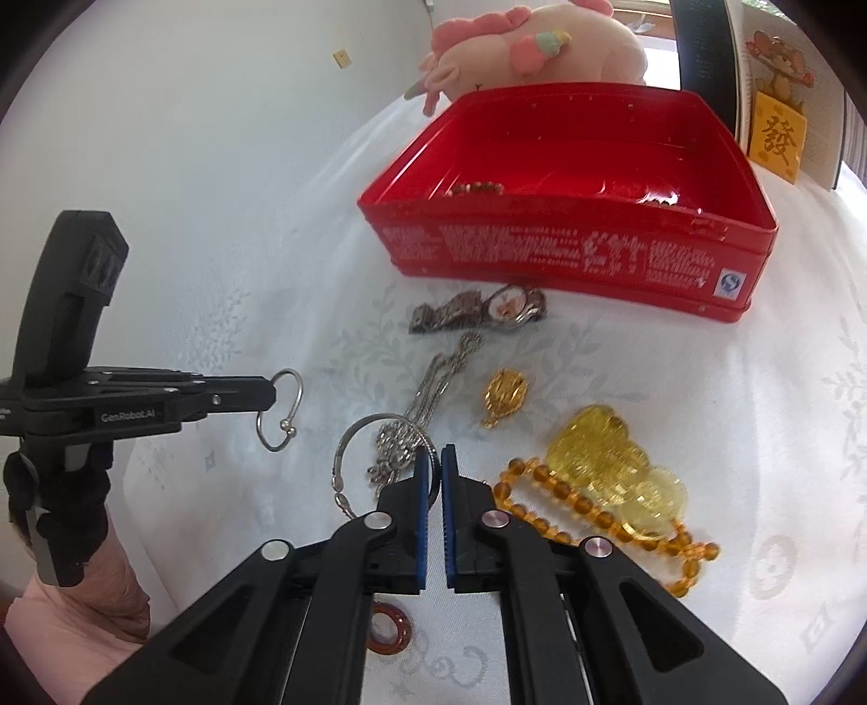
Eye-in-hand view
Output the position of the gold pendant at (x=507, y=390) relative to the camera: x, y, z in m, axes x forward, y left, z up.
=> (0.163, -0.037, -0.010)
